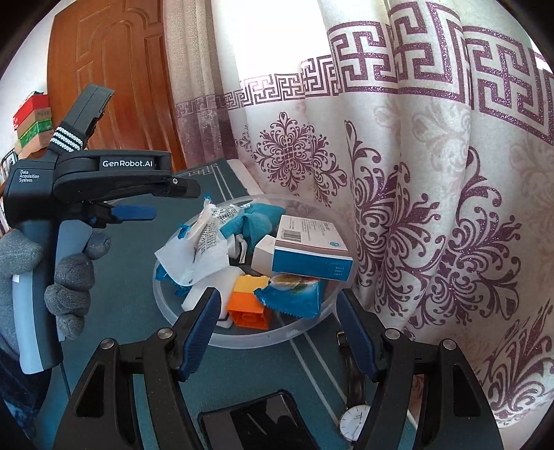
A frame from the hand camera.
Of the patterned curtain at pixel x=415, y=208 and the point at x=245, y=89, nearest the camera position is the patterned curtain at pixel x=415, y=208.
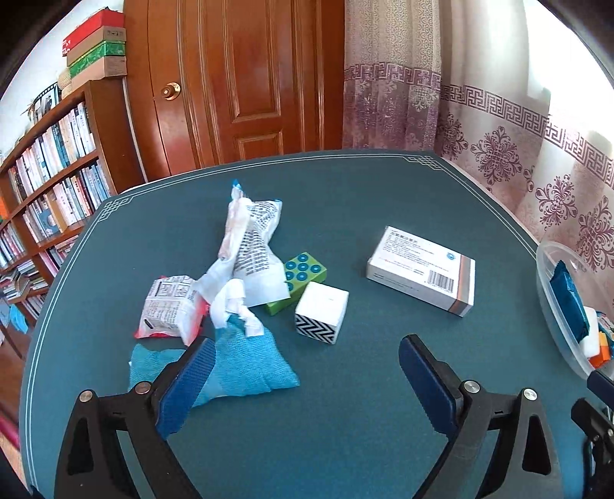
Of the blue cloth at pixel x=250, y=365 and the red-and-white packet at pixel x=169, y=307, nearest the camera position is the blue cloth.
